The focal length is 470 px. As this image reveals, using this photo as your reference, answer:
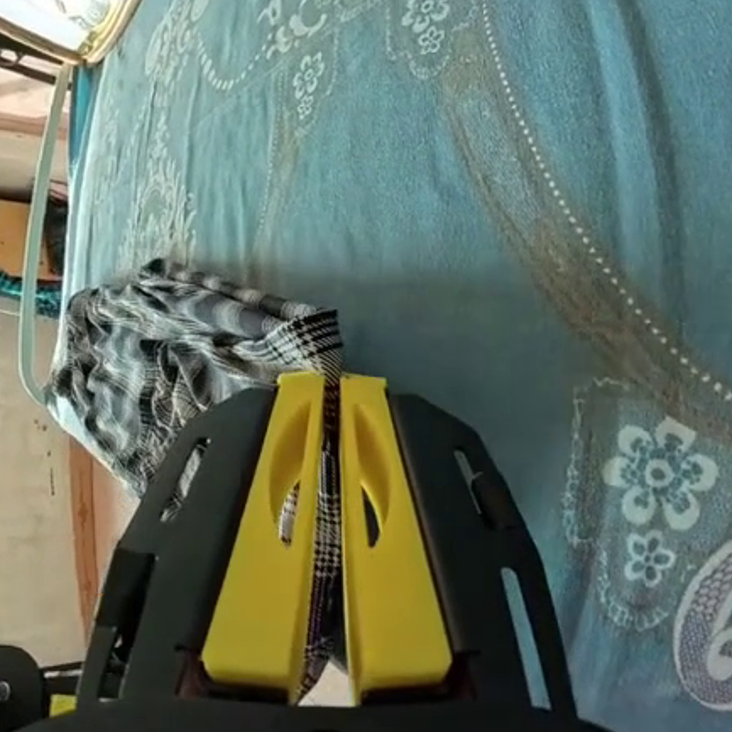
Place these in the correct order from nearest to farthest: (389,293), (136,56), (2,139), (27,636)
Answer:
(389,293) < (136,56) < (2,139) < (27,636)

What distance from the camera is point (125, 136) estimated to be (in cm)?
81.3

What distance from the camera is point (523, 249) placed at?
0.235 metres

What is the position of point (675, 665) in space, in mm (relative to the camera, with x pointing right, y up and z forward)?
(140, -127, 158)

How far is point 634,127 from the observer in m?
0.191

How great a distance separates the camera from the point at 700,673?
0.150m

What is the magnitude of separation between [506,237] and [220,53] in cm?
50.4

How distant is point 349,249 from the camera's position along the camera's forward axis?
33.0 cm

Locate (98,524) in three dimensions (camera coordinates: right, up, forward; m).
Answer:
(-2.209, -1.312, 3.383)

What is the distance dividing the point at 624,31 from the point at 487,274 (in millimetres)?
152

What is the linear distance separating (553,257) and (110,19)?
1335 mm

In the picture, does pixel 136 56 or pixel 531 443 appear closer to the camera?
pixel 531 443

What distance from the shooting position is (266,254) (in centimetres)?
41.0

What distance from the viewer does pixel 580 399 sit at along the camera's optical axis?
209 mm

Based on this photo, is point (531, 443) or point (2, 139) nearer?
point (531, 443)

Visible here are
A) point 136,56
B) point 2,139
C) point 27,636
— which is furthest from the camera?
point 27,636

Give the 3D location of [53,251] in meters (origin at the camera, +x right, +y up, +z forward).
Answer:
(-1.887, 0.734, 2.446)

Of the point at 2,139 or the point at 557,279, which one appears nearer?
the point at 557,279

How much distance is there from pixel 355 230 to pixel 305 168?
0.096 metres

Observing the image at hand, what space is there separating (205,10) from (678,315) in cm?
73.9

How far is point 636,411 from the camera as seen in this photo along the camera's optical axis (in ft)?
0.623

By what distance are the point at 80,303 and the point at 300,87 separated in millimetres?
647

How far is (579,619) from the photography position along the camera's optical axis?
7.67 inches
